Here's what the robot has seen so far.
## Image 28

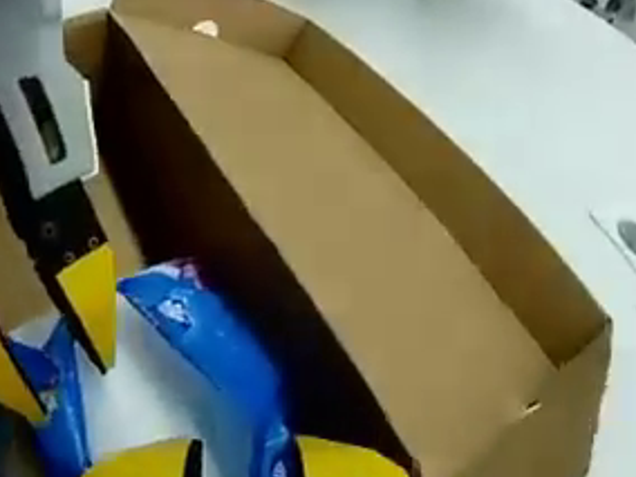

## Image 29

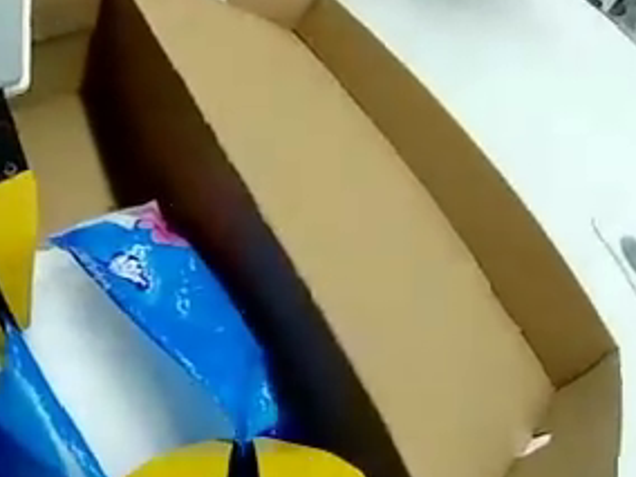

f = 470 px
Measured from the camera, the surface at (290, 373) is 13.7 cm away.
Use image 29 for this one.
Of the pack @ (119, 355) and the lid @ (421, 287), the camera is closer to the pack.
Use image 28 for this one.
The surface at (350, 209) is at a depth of 20.7 cm.
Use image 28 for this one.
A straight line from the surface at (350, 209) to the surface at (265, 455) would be 11.2 cm long.
